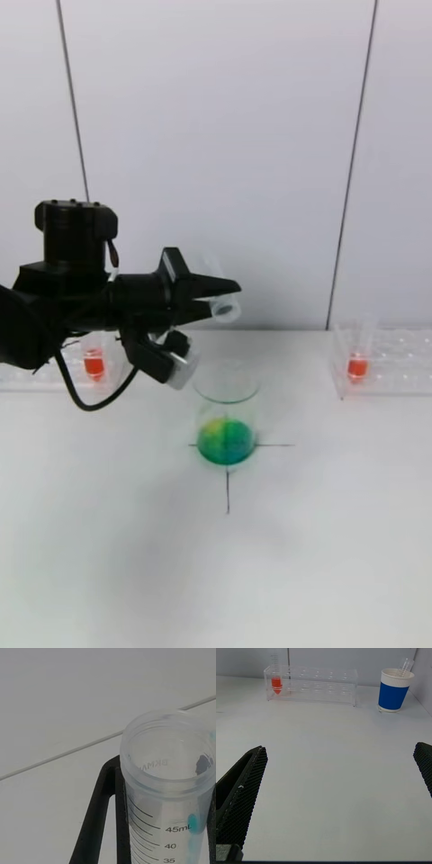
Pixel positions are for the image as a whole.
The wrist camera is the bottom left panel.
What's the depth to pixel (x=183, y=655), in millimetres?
453 millimetres or so.
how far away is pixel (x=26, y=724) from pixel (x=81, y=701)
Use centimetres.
Around 8.4 centimetres.
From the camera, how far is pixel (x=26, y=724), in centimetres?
The depth is 47.2 centimetres.
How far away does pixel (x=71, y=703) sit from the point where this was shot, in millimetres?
467 millimetres.
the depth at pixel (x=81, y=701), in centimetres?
Pixel (x=81, y=701) sits about 46.4 centimetres away.
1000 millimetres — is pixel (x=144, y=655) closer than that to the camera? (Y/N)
Y
